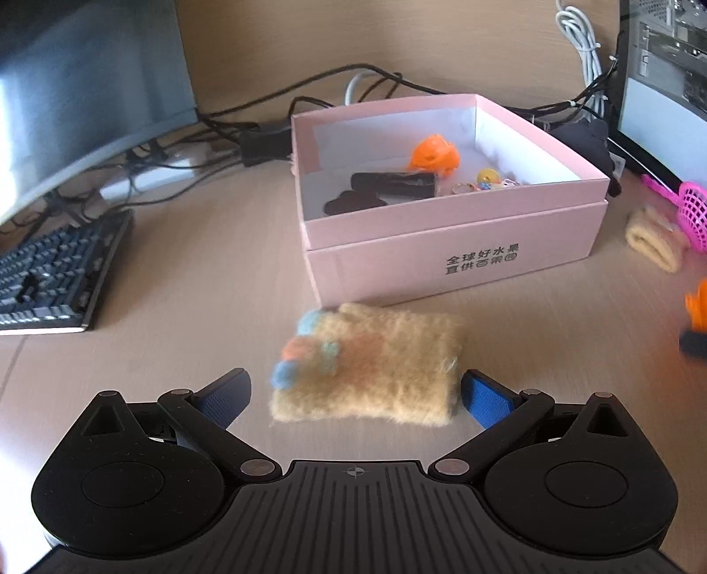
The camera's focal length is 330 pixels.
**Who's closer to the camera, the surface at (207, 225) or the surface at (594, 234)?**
The surface at (594, 234).

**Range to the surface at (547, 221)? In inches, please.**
6.7in.

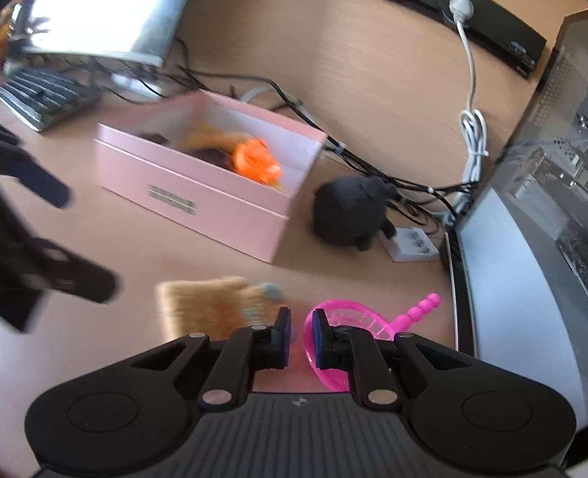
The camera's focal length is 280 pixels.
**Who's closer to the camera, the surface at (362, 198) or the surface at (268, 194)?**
The surface at (268, 194).

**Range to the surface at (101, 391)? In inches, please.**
1.9in.

